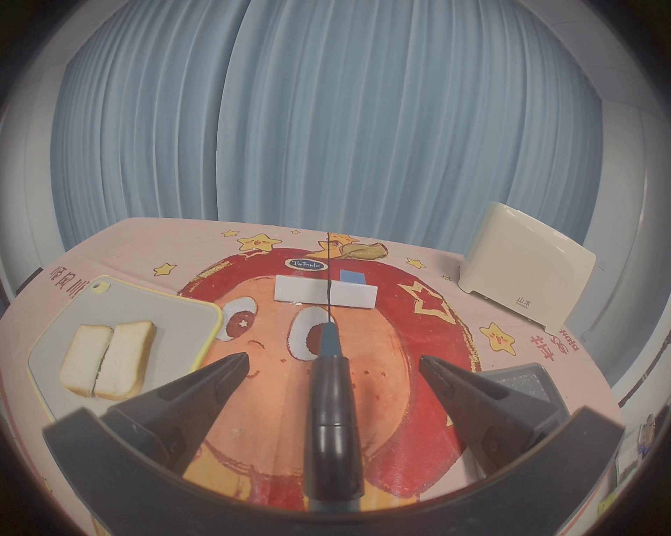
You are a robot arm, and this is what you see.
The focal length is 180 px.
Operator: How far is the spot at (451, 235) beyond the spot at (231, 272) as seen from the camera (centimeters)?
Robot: 70.8 cm
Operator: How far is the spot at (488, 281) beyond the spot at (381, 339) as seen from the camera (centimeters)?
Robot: 7.1 cm
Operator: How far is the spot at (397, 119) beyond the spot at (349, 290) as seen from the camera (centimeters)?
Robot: 43.7 cm
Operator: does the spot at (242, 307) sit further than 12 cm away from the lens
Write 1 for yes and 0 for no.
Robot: 1
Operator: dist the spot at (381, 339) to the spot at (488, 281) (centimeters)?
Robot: 22.3 cm
